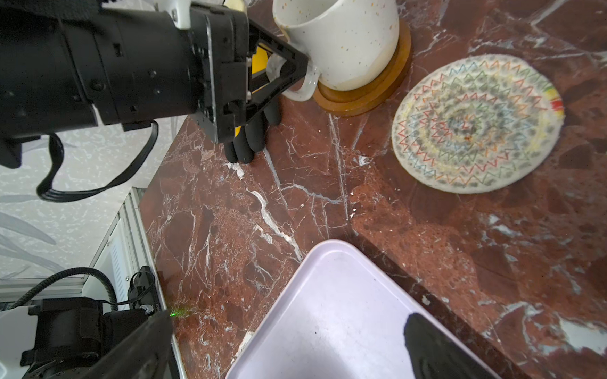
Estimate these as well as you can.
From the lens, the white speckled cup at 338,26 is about 0.17m away.
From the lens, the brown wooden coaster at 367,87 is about 0.24m away.
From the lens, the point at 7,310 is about 0.23m away.
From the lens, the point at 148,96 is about 0.13m away.
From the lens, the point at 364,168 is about 0.24m away.
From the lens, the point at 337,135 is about 0.26m away.
